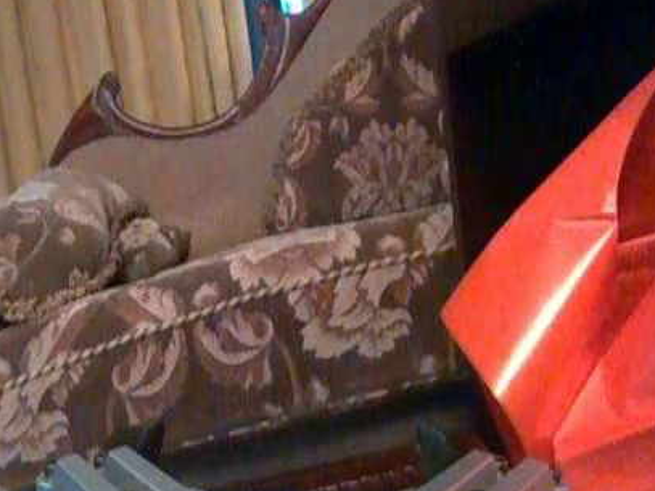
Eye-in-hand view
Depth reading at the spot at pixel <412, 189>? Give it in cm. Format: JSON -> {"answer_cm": 148.1}
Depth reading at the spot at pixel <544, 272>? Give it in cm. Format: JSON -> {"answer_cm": 22.9}
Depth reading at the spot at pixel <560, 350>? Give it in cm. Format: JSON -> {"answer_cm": 22.3}
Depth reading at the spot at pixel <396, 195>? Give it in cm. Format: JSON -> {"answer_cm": 147.5}
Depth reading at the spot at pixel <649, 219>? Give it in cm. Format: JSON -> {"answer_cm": 23.6}
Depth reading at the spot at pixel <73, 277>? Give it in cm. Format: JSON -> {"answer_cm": 100.6}
